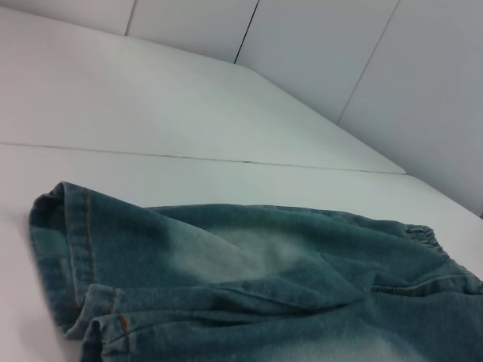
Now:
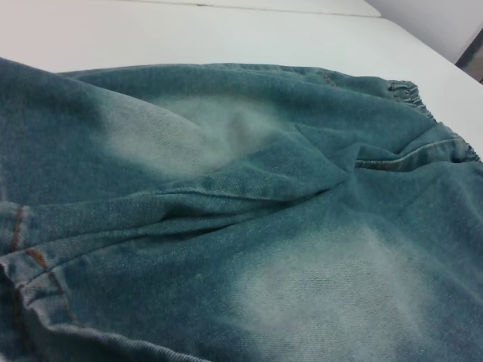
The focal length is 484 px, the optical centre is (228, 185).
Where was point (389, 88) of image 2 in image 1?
[407, 231]
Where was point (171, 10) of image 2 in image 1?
[224, 167]
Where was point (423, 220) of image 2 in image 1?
[436, 341]
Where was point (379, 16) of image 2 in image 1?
[404, 173]
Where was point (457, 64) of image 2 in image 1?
[481, 215]
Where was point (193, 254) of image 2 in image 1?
[232, 339]
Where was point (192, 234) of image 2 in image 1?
[232, 325]
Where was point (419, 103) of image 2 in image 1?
[436, 244]
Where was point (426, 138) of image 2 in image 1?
[438, 271]
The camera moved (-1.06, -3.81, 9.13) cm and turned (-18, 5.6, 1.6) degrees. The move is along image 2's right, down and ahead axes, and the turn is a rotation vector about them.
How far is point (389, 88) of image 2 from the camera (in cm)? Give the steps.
Same point in image 1: (407, 231)
Lens distortion: small
Corrected for the turn = (407, 231) rotated by (18, -5.6, -1.6) degrees = (357, 74)
Parallax in x = 357 - 389 = -32 px
Pixels from centre = 357 - 228 = 129 px
Depth = (focal length × move right - pixels from centre × move ahead) / parallax = (484 × (-1.06) - 129 × 9.13) / (-32) = (-513.04 - 1177.77) / (-32) = -1690.81 / (-32) = 52.8 cm
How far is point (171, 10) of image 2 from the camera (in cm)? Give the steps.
Same point in image 1: (224, 167)
Lens distortion: small
Corrected for the turn = (224, 167) rotated by (18, -5.6, -1.6) degrees = (172, 8)
Parallax in y = 8 - 10 = -2 px, too small to triangulate
Depth by eye ≈ 51.4 cm
